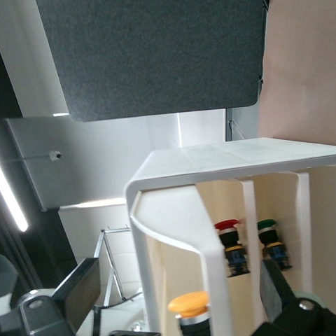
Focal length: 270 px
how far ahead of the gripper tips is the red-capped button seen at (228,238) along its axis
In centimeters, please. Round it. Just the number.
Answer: 22
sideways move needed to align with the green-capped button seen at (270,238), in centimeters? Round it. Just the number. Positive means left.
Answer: -13
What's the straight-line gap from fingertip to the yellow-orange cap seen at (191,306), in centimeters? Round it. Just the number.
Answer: 16
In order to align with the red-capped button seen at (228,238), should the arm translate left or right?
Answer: right
